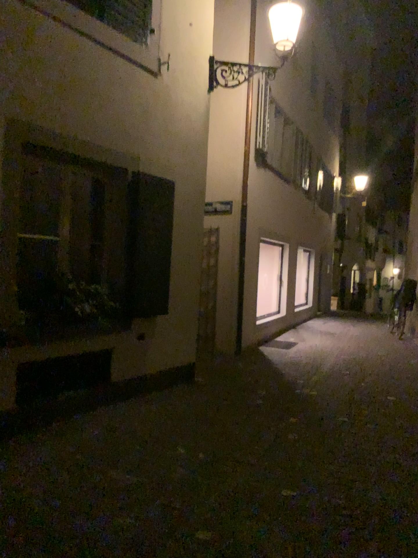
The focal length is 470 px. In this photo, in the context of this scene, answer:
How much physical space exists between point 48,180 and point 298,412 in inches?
131

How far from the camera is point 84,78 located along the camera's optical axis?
428 cm

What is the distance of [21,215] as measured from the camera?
3840 mm

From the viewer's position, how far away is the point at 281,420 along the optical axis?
4590 millimetres

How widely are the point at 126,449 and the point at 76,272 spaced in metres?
1.59

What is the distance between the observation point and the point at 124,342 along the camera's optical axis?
491 centimetres

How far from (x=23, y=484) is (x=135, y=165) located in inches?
124

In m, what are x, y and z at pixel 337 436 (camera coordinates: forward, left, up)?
(4.26, -1.18, -1.49)

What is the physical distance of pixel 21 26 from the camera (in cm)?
369

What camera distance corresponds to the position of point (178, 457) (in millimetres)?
3682

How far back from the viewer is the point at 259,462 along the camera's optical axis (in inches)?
146

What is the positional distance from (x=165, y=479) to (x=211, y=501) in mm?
399

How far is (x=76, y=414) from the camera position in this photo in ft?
14.2

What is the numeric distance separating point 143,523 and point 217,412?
6.50ft

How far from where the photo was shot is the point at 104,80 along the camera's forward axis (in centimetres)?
448

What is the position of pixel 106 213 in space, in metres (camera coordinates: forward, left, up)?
(4.79, 1.04, 0.61)

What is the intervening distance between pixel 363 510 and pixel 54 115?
3859 millimetres

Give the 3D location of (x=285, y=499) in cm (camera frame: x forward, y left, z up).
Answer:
(316, -52, -153)
